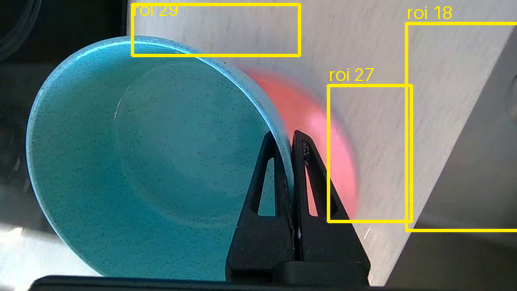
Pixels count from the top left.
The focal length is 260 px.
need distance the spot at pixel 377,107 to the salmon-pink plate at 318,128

5.5 centimetres

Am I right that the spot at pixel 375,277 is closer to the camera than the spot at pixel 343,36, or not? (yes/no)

No

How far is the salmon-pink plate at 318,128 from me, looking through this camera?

23.0 centimetres

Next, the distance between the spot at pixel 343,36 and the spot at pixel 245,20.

8.0 centimetres

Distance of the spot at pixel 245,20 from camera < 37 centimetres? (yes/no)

Yes

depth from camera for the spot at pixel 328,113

22.9 centimetres

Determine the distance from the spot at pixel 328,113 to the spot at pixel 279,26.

8.3 centimetres

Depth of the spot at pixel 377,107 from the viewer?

22.8 centimetres

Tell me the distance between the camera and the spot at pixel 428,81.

22.1 centimetres

